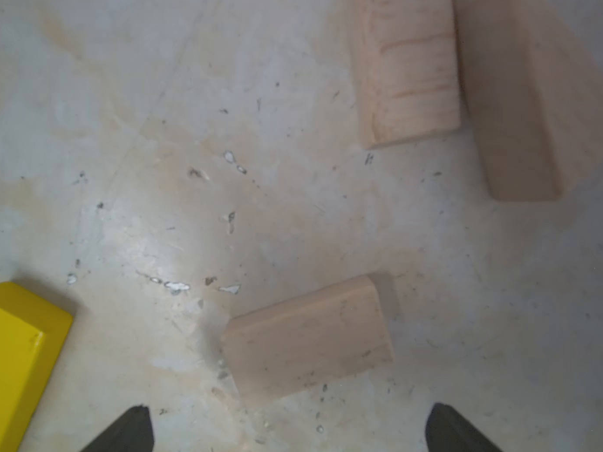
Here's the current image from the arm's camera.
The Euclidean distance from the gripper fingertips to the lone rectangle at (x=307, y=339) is 2 cm.
